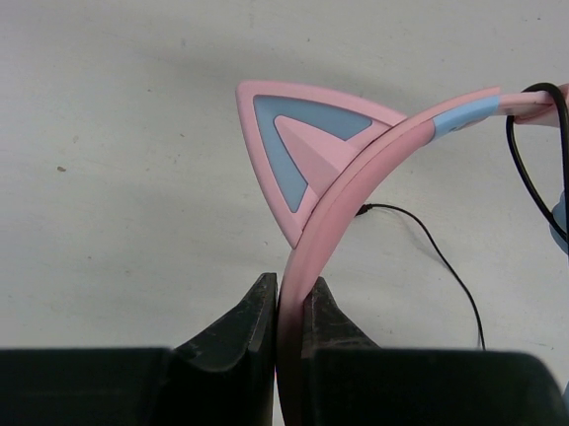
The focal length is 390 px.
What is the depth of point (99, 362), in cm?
3.4
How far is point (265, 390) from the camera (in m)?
0.103
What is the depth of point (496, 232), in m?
0.399
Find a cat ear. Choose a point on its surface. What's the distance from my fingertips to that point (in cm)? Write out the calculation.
Where the fingertips would meet: pixel (294, 284), depth ≈ 14.9 cm
Cat ear: pixel (306, 132), depth ≈ 12.0 cm
Forward = object depth - fingertip depth = 12.0 - 14.9 = -2.9 cm
Right of the fingertips ≈ 0.5 cm
Down from the fingertips ≈ -5.0 cm
Straight-line distance = sqrt(forward^2 + right^2 + down^2) = sqrt((-2.9)^2 + 0.5^2 + (-5.0)^2) = 5.8 cm
